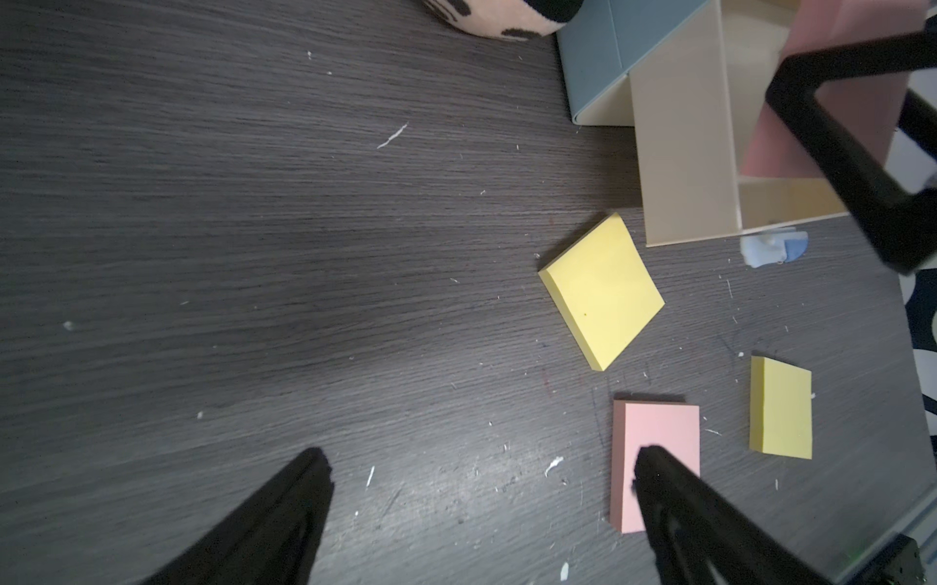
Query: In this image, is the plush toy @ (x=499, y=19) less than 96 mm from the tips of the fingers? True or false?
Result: false
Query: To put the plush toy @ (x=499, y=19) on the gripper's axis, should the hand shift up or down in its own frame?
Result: up
